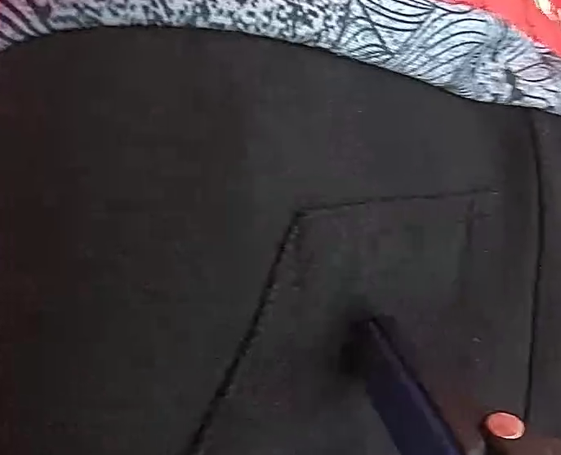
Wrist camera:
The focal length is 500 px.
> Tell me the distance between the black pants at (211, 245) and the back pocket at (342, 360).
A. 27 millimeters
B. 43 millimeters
B
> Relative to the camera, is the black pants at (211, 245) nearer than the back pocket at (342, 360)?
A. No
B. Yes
B
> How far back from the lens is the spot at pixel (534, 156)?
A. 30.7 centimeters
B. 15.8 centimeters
B
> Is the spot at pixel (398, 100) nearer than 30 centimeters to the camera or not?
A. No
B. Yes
B
